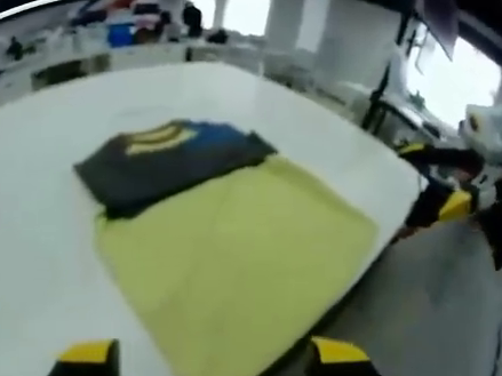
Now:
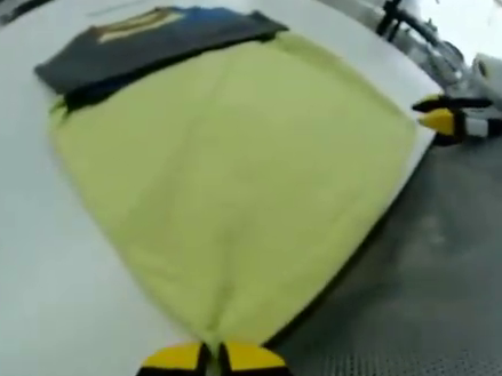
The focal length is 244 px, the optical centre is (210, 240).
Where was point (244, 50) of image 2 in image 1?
[240, 175]
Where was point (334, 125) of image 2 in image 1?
[304, 243]
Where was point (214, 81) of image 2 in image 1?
[217, 210]
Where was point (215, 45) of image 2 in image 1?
[218, 172]
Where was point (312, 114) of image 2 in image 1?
[288, 236]
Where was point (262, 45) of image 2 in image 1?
[255, 169]
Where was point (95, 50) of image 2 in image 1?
[125, 163]
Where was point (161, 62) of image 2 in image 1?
[178, 188]
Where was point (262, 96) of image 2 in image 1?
[251, 224]
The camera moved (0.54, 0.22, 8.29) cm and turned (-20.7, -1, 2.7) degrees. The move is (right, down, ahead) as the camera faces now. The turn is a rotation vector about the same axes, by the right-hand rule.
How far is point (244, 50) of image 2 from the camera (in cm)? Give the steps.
In image 1: (240, 175)
Lens distortion: too large to triangulate
Depth by eye ≈ 22.0 cm
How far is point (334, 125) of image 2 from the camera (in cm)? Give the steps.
In image 1: (304, 243)
Lens distortion: too large to triangulate
Depth by eye ≈ 18.6 cm
